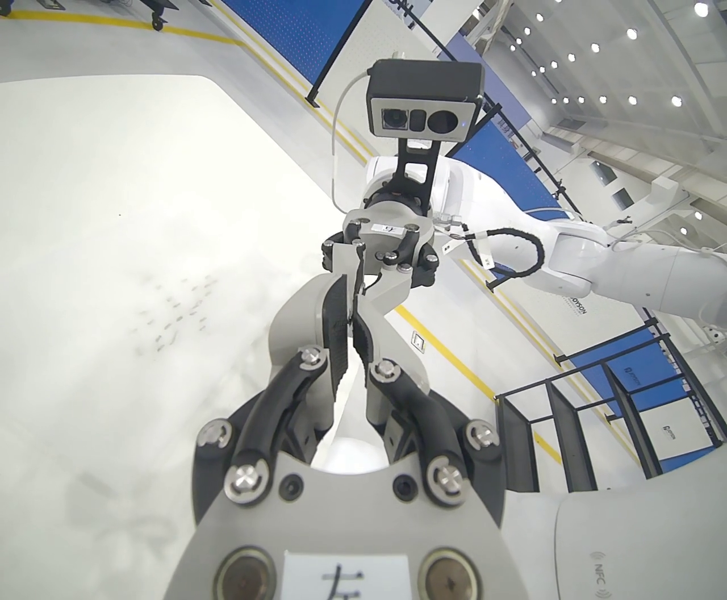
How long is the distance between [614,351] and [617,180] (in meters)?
3.156

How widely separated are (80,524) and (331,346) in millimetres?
244

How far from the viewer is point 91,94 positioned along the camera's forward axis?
34.0 centimetres

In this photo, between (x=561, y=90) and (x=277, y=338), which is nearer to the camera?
(x=277, y=338)

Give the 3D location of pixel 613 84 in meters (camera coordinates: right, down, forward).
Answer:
(4.314, -3.586, 3.989)

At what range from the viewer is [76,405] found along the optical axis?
0.200 metres

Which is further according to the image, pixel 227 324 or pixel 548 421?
pixel 548 421

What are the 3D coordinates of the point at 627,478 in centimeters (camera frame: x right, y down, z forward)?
(357.6, 231.4, 318.4)

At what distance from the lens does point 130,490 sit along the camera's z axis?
19.9cm

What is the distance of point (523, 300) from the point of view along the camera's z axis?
11.602 feet

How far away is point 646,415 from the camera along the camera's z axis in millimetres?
3349

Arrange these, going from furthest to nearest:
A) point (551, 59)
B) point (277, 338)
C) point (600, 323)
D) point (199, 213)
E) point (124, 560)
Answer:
point (551, 59), point (600, 323), point (199, 213), point (124, 560), point (277, 338)

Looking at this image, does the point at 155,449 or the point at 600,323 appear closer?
the point at 155,449

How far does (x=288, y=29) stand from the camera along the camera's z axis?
2.426 metres

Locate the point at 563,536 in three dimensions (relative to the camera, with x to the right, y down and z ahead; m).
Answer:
(0.225, 0.251, 0.264)

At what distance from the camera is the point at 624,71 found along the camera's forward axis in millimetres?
3630

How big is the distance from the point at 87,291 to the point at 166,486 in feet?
0.623

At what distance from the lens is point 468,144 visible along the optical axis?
2.619m

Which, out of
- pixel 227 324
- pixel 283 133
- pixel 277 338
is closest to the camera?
pixel 277 338

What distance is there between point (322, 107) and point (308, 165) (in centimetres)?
120.8

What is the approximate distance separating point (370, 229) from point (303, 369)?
0.146 m

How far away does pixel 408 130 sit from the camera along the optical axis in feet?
0.556

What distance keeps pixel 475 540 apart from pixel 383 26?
3.314m
